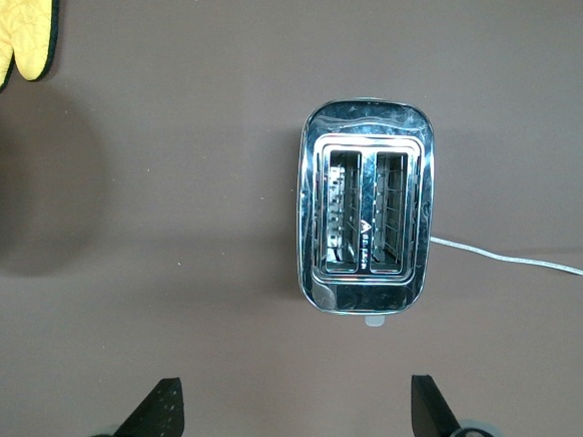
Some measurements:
Determine whether the silver toaster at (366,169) is within 17 centimeters of the end-effector fingertips. Reply YES or NO.

NO.

